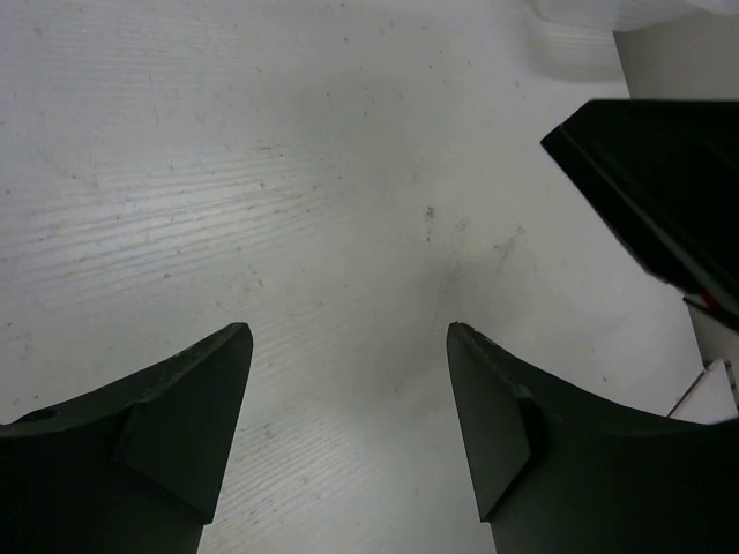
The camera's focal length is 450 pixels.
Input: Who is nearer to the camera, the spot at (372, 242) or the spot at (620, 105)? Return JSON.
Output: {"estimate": "spot at (620, 105)"}
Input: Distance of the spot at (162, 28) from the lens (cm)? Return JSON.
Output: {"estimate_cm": 21.1}
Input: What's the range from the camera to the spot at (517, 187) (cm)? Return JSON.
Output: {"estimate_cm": 36.3}
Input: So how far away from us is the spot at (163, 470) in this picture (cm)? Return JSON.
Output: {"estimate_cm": 8.7}
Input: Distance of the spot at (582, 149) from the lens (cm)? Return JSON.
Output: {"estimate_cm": 13.9}
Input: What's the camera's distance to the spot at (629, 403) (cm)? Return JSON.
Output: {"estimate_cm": 43.0}
